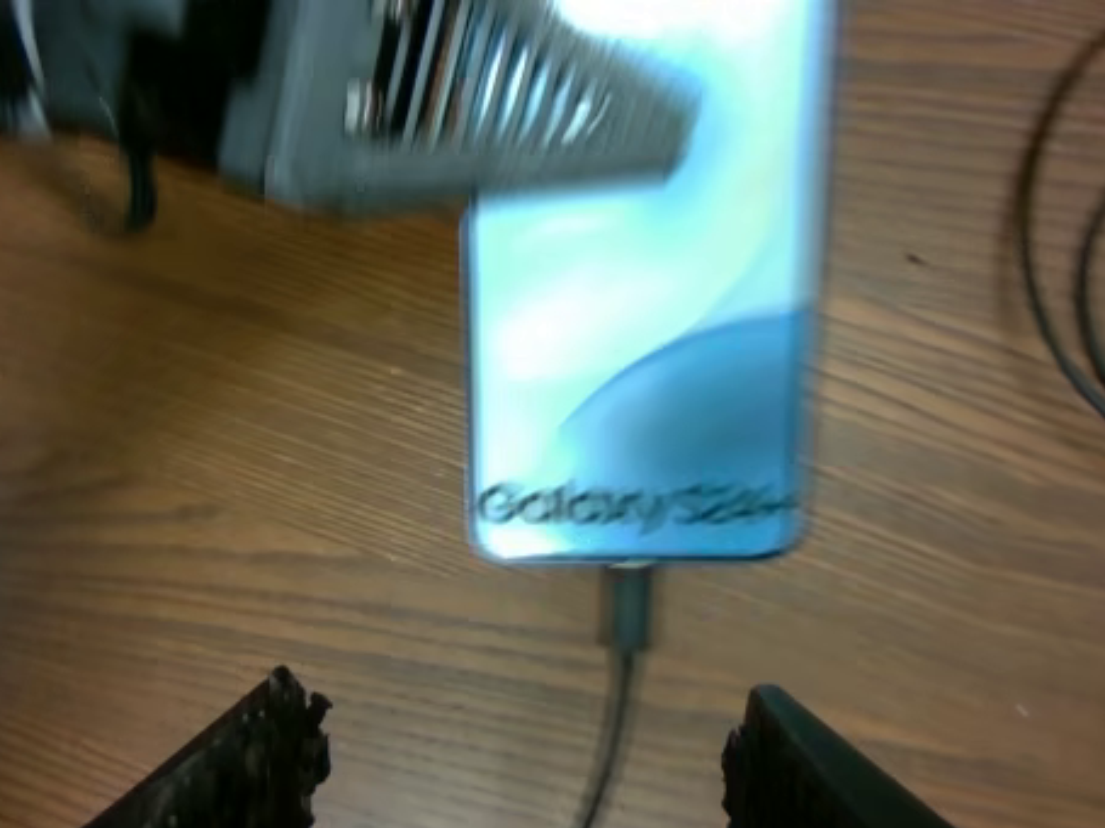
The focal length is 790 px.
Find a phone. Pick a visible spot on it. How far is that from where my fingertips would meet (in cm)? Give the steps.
Where the fingertips would meet: pixel (537, 723), depth ≈ 9.5 cm
Phone: pixel (639, 280), depth ≈ 17.2 cm
Ahead = object depth − fingertip depth = 17.2 − 9.5 = 7.7 cm
Right of the fingertips ≈ 2.2 cm
Down from the fingertips ≈ -6.8 cm
Total distance = √(ahead² + right² + down²) = √(7.7² + 2.2² + (-6.8)²) = 10.5 cm
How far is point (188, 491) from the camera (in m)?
0.353
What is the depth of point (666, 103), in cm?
16.7
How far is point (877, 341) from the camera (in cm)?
31.9
